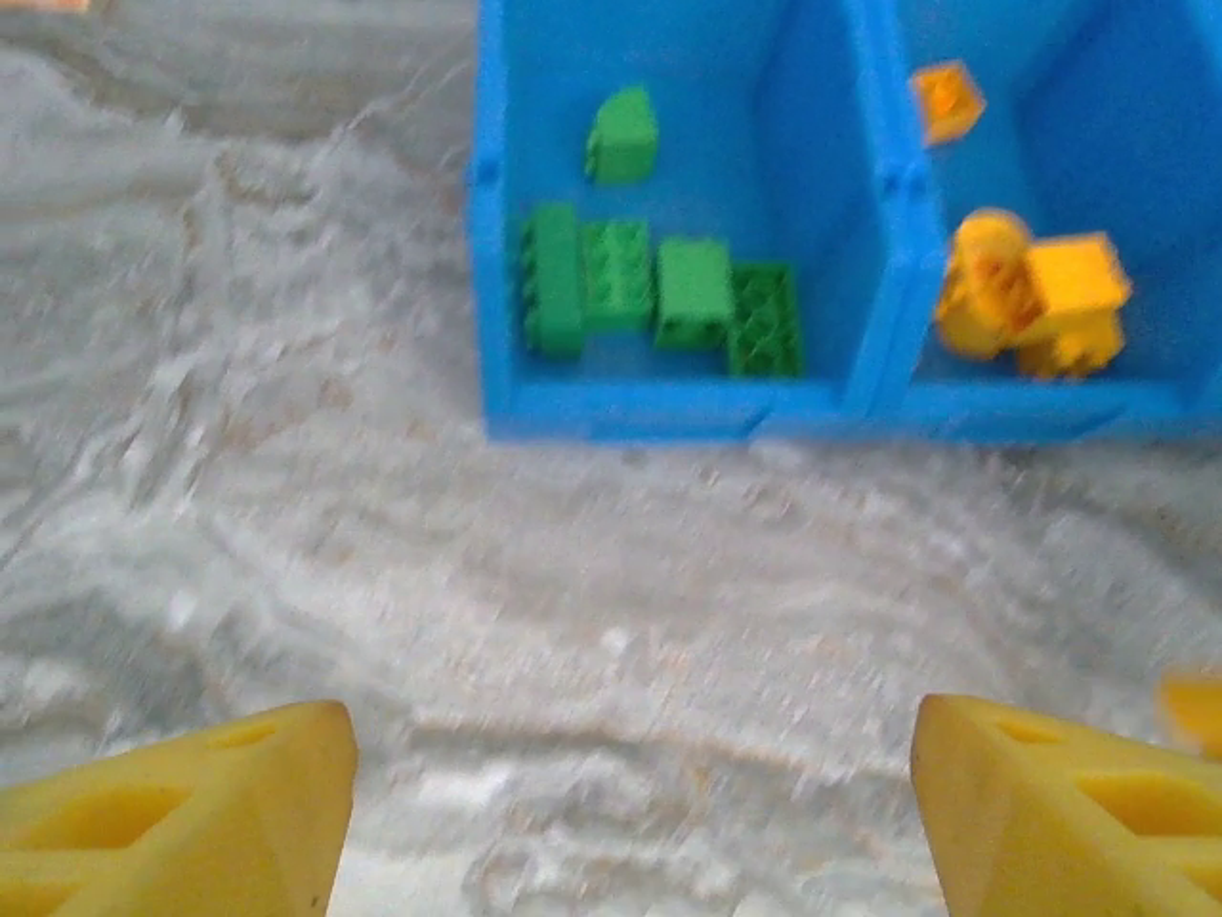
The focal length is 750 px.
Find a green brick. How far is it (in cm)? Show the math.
Location: (617, 266)
Edges: (617, 220), (619, 329)
Apparent span = √((619 − 617)² + (329 − 220)²) = 109 px
Physical span ≈ 5.2 cm
Distance from the camera = focal length × physical span / apparent span = 750 × 5.2 / 109 = 35.8 cm
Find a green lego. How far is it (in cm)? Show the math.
Location: (621, 148)
Edges: (590, 135), (657, 135)
Apparent span = 657 − 590 = 67 px
Physical span ≈ 3.2 cm
Distance from the camera = focal length × physical span / apparent span = 750 × 3.2 / 67 = 35.8 cm
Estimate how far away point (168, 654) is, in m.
0.30
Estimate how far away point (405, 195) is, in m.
0.38
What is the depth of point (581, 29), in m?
0.38
